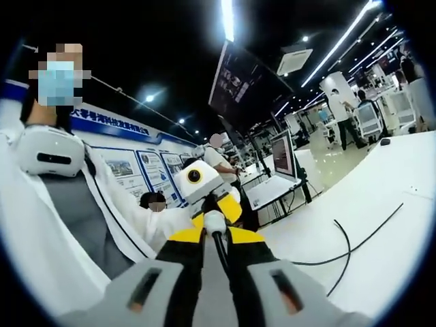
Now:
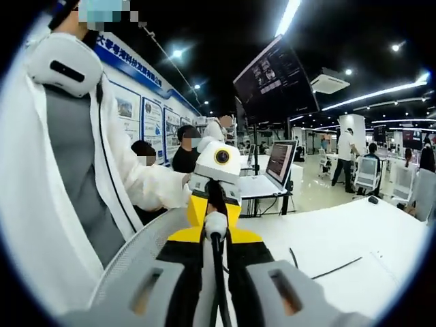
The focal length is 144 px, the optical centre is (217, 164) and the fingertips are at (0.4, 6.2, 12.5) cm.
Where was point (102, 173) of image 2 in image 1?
[119, 234]
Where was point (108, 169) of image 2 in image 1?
[123, 230]
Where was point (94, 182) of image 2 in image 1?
[115, 245]
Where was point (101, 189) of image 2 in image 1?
[123, 248]
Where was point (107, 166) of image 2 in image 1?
[120, 227]
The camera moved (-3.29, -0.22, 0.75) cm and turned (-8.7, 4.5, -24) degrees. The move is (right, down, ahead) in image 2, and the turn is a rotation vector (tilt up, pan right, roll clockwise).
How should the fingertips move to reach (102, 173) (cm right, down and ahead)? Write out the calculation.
In image 1: (119, 234)
Lens distortion: too large to triangulate
Depth by eye ≈ 20.1 cm
Right of the camera ≈ -21.0 cm
Down from the camera ≈ 1.7 cm
From the fingertips = (right, down, depth) - fingertips = (-21.0, 1.7, 20.1) - (0.4, 6.2, 12.5) = (-21.4, -4.5, 7.6) cm
Between the fingers? no
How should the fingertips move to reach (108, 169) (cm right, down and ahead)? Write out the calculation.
In image 1: (123, 230)
Lens distortion: too large to triangulate
Depth by eye ≈ 22.0 cm
Right of the camera ≈ -21.0 cm
Down from the camera ≈ 1.1 cm
From the fingertips = (right, down, depth) - fingertips = (-21.0, 1.1, 22.0) - (0.4, 6.2, 12.5) = (-21.4, -5.1, 9.5) cm
Between the fingers? no
